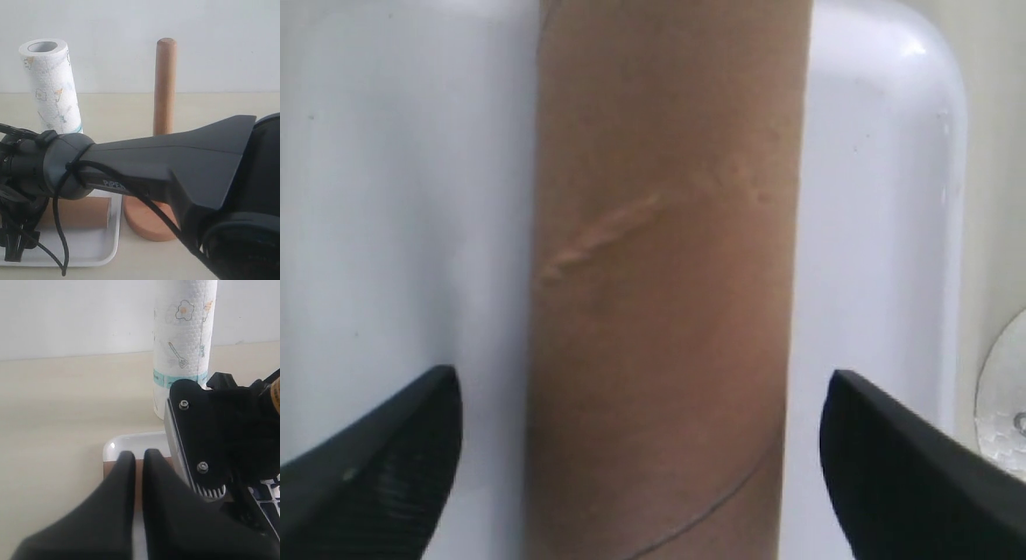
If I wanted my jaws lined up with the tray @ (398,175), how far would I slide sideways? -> Maybe 0.051 meters left.
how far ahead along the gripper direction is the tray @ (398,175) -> It's 0.016 meters.
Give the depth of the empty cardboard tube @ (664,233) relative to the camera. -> The empty cardboard tube @ (664,233) sits about 0.090 meters away.
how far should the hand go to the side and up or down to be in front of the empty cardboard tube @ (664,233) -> 0.003 meters right and 0.044 meters up.
